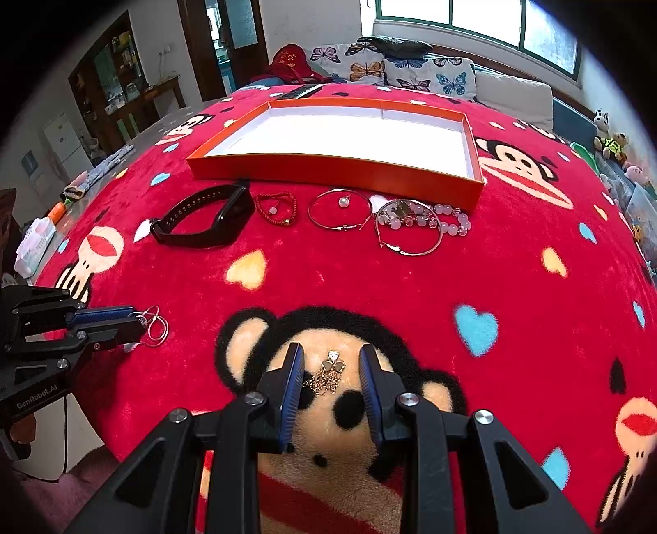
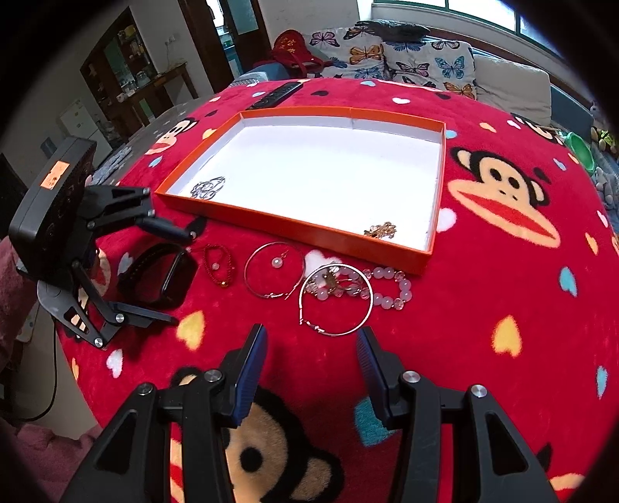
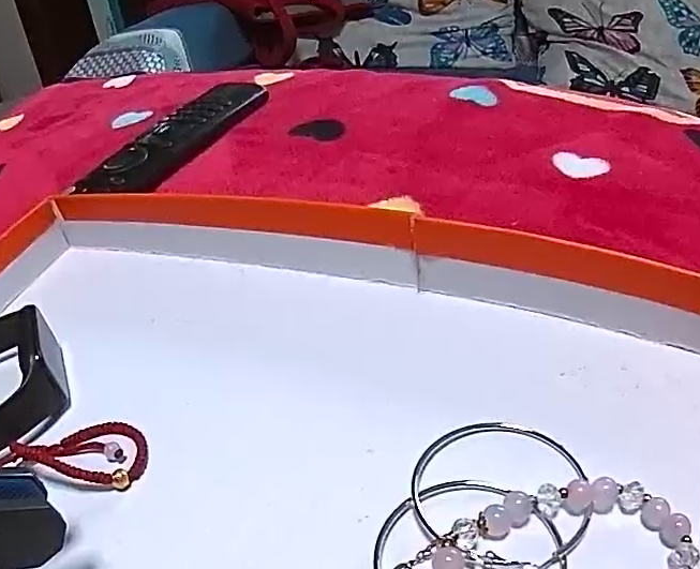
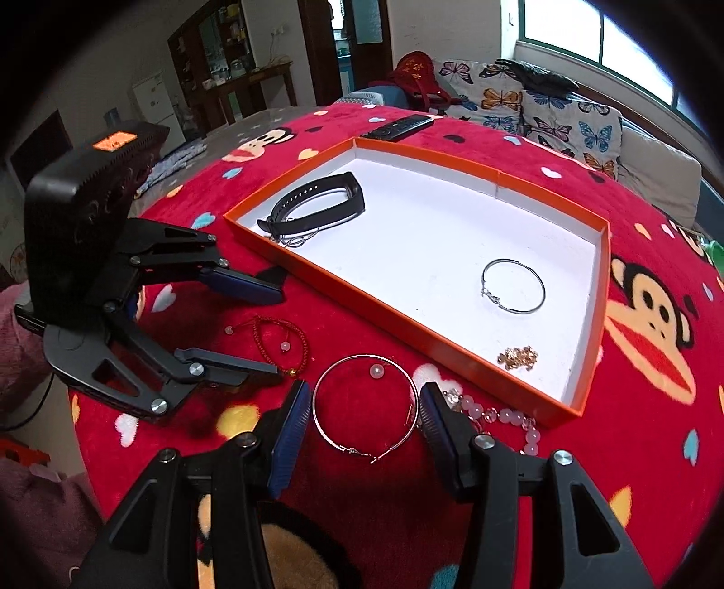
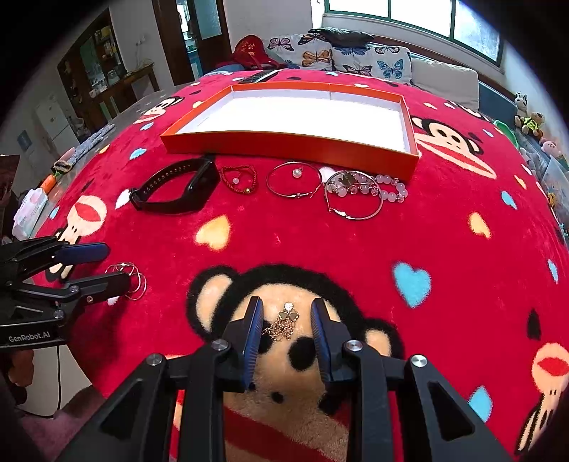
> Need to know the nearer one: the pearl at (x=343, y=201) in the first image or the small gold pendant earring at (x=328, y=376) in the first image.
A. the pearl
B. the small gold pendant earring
B
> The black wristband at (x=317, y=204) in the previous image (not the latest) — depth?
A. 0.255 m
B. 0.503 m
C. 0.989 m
A
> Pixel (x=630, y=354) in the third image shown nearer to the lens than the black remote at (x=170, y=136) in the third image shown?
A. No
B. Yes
B
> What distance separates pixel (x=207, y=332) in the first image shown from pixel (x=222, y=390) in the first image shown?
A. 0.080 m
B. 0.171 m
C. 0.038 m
C
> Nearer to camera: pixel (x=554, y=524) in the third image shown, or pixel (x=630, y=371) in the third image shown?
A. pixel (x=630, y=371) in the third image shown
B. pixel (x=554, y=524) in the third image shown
B
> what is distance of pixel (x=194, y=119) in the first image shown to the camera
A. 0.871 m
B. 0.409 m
B
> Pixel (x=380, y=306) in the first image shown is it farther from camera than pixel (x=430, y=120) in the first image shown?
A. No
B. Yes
A
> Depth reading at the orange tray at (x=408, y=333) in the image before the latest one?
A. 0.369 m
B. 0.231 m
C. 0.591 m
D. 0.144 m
D
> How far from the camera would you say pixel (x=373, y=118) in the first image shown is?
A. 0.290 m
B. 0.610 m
A
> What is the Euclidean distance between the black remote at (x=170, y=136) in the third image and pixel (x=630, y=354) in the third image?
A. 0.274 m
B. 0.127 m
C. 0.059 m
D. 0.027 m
A
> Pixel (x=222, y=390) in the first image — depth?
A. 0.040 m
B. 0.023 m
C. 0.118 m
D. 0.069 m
C
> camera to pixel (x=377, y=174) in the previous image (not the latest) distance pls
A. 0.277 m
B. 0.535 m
A
